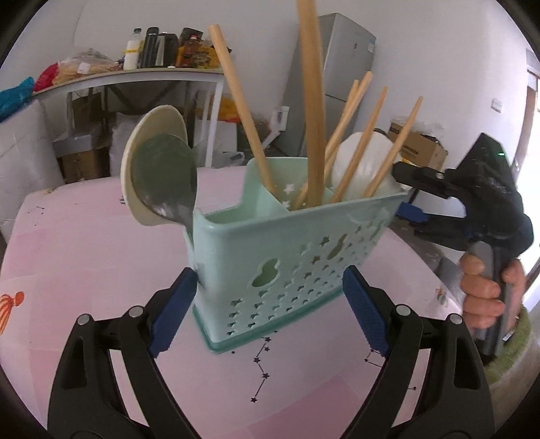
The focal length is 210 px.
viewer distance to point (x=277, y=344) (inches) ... 6
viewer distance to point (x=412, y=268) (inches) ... 12
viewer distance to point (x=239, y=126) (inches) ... 69
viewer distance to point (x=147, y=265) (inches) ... 8
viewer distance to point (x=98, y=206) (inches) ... 10
